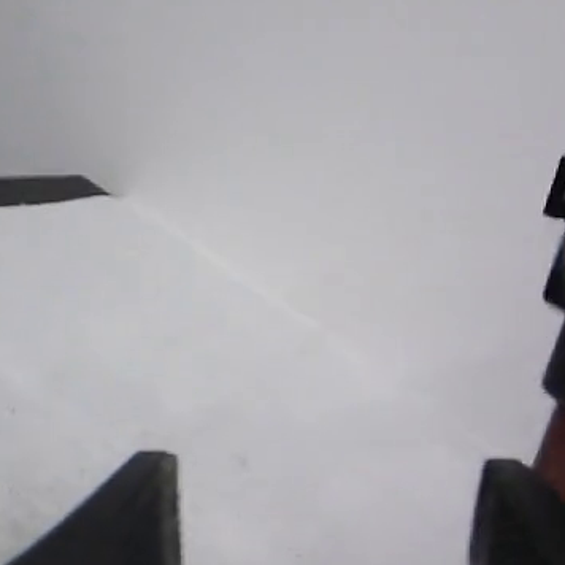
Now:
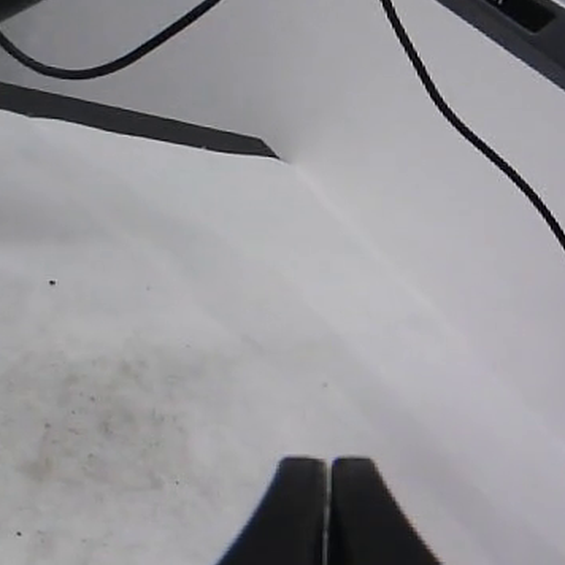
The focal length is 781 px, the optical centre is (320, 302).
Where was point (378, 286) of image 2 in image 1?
[256, 316]
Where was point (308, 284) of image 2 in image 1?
[188, 340]
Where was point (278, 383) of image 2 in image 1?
[196, 478]
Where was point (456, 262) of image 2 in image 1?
[332, 274]
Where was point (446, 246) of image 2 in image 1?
[318, 260]
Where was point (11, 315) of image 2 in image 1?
out of view
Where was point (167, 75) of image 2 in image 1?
out of view
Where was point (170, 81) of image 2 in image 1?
out of view
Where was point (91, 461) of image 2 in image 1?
out of view
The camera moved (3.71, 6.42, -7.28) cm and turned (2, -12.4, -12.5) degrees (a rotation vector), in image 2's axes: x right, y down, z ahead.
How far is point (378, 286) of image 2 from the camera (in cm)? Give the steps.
In image 1: (256, 316)
Lens distortion: small
With the camera's turn undone = (256, 316) rotated by (-2, 12.4, 12.5) degrees = (420, 348)
Shift in y = 348 - 286 = 62 px
Pixels from centre = 348 - 302 = 46 px
Depth = (focal length * move down - pixels from centre * move ahead) / shift = (781 * 6.42 - 46 * (-7.28)) / 62 = (5014.02 - (-334.88)) / 62 = 5348.9 / 62 = 86.3 cm
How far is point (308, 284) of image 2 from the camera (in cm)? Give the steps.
In image 1: (188, 340)
Lens distortion: small
With the camera's turn undone = (188, 340) rotated by (-2, 12.4, 12.5) degrees = (349, 356)
Shift in y = 356 - 284 = 72 px
Pixels from centre = 356 - 302 = 54 px
Depth = (focal length * move down - pixels from centre * move ahead) / shift = (781 * 6.42 - 54 * (-7.28)) / 72 = (5014.02 - (-393.12)) / 72 = 5407.14 / 72 = 75.1 cm
